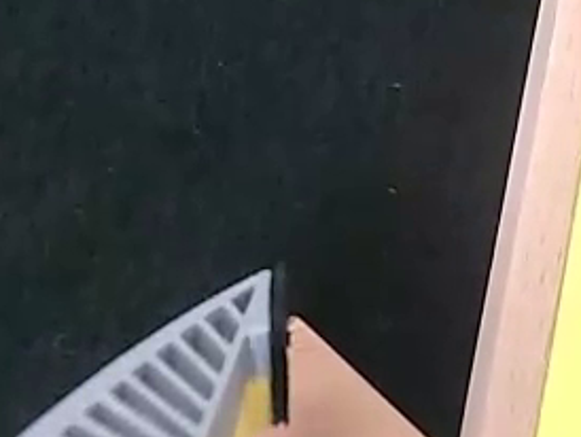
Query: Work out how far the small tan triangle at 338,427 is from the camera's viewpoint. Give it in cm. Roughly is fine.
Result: 16 cm
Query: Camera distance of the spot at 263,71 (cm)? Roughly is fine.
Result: 16 cm
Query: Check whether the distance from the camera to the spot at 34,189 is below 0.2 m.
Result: yes
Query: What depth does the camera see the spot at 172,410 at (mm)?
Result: 104 mm
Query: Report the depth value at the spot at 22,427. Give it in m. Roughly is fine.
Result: 0.15 m
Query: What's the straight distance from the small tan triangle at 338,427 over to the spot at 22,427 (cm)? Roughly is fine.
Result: 5 cm
